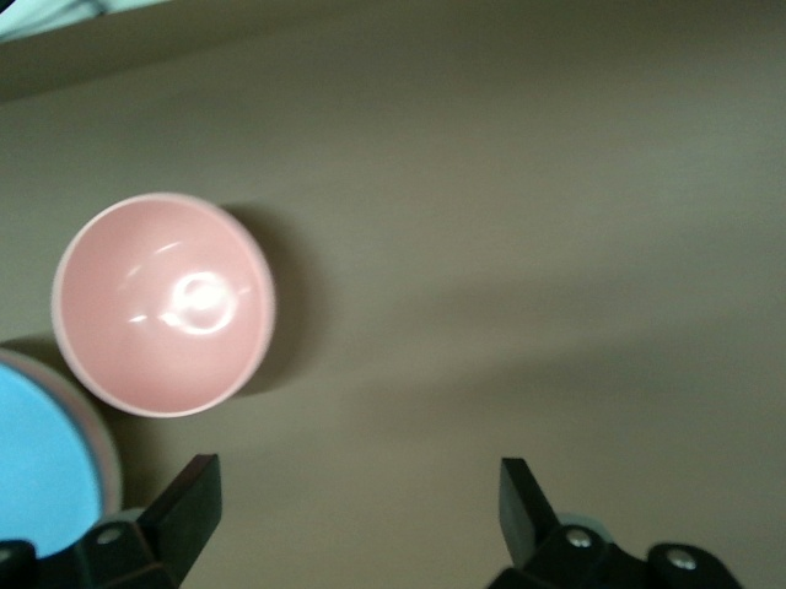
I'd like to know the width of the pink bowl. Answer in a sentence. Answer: The pink bowl is approximately 142 millimetres in width.
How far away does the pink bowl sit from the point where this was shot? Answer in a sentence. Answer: From the viewpoint of this photo, the pink bowl is 331 millimetres away.
